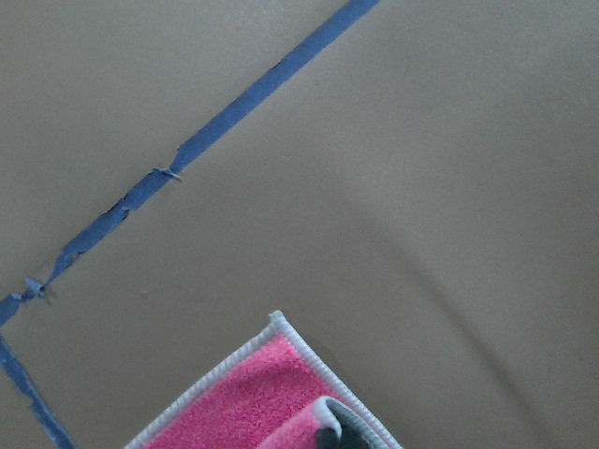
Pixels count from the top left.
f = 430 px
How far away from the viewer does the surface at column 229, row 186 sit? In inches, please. 8.7 inches
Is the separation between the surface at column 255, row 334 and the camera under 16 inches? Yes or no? yes
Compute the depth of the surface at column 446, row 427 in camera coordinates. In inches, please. 8.0 inches
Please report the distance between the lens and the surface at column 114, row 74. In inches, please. 9.1 inches
